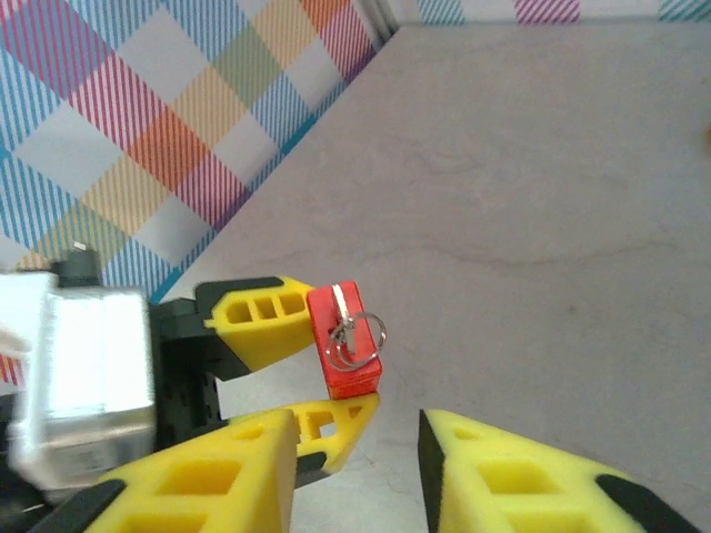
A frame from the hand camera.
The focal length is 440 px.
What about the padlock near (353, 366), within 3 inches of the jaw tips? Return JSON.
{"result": true}
